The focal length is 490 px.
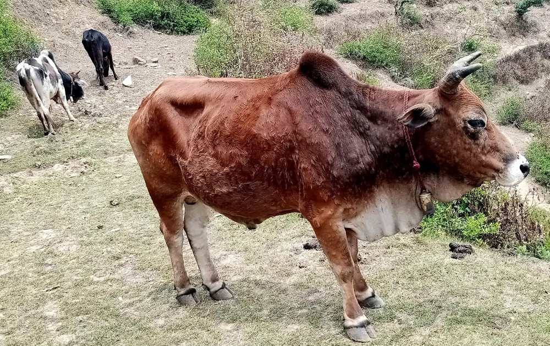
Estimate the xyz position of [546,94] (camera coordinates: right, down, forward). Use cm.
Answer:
(780, -226, 1420)

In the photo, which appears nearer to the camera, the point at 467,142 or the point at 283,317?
the point at 467,142

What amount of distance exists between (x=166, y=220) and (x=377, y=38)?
12.8 meters

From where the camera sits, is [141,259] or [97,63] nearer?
[141,259]

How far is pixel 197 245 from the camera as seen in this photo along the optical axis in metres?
4.36

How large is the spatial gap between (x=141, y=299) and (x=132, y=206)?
83.4 inches

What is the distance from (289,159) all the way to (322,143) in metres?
0.26

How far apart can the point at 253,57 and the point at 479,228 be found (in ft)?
20.7

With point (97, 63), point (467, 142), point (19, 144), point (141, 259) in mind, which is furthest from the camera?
point (97, 63)

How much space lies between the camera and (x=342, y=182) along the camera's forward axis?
3346 mm

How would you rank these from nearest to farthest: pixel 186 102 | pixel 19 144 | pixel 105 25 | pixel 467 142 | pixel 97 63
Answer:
pixel 467 142 → pixel 186 102 → pixel 19 144 → pixel 97 63 → pixel 105 25

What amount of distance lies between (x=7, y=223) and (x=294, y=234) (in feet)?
11.8

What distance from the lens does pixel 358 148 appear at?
3371 mm

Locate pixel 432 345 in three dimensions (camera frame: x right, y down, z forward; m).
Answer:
(1.11, 1.21, 3.49)

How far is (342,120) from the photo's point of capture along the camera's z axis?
3449 millimetres

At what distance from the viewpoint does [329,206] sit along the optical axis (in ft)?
11.1

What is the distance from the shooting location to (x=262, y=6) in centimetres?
1568

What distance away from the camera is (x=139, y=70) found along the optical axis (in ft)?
41.9

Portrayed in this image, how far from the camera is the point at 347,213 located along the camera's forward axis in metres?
3.45

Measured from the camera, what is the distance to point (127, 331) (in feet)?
13.2

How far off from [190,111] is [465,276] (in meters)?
2.77

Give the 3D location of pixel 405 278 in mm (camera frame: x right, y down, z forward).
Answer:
(1155, 933, 4391)

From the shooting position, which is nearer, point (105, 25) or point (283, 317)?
point (283, 317)
